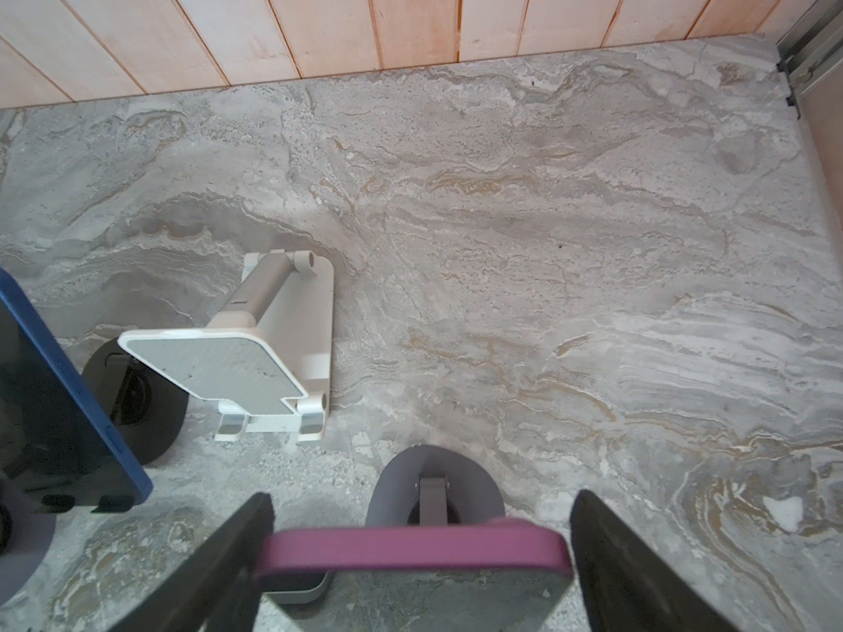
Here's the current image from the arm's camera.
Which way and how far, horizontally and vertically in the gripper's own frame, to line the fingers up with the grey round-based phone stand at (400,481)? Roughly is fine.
1 cm left, 10 cm down.
